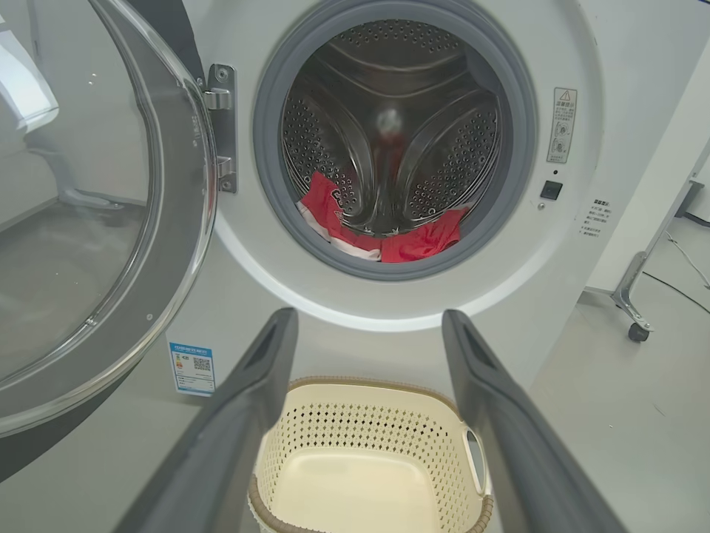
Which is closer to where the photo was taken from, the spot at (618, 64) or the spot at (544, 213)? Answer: spot at (618, 64)
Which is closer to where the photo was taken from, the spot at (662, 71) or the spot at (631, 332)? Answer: spot at (662, 71)
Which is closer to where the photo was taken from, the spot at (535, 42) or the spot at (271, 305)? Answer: spot at (535, 42)
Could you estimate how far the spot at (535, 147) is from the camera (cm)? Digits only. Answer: 39.3
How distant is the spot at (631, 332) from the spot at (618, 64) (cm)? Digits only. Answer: 91.9
